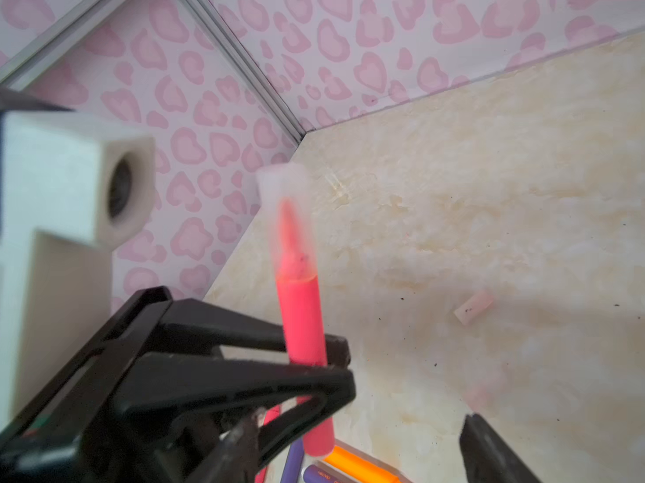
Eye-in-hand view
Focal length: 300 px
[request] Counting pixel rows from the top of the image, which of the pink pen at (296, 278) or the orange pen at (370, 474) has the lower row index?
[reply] The pink pen.
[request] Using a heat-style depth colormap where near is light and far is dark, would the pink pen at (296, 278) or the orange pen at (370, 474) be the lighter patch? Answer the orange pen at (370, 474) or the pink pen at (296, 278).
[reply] The pink pen.
